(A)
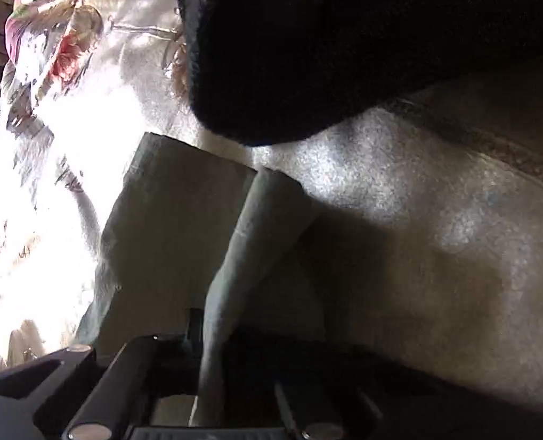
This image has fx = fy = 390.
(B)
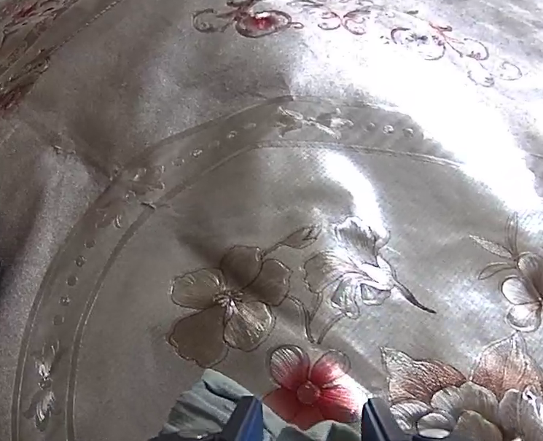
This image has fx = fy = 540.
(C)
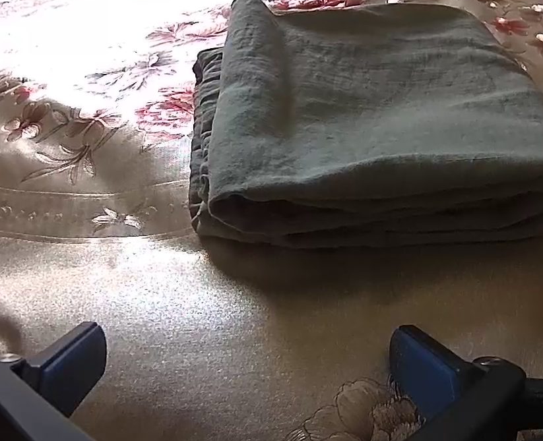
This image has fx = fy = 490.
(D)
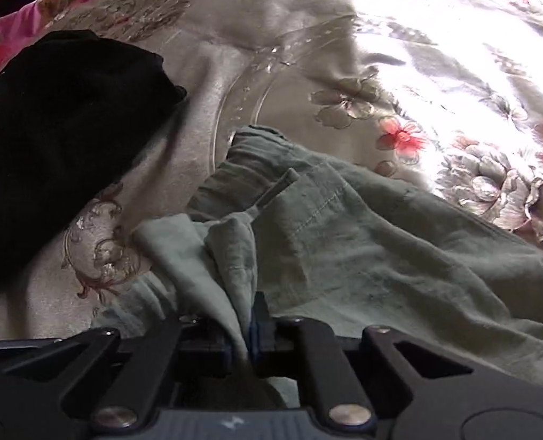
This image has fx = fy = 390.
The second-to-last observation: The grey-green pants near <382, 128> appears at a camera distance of 9 inches.
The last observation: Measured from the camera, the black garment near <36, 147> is 10 inches away.
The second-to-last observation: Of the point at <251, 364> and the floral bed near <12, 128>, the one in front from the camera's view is the point at <251, 364>.
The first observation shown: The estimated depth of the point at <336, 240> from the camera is 4 inches.
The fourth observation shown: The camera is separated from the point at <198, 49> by 13 inches.
